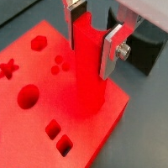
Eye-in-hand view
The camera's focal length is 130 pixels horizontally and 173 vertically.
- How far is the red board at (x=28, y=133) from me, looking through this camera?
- About 0.185 m.
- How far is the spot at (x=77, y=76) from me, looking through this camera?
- About 0.164 m.
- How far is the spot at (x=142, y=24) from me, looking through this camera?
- About 0.339 m.
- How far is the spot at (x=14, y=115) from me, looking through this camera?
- About 0.197 m.
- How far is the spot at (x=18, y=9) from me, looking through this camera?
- About 0.391 m.
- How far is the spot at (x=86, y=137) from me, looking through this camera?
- About 0.183 m.
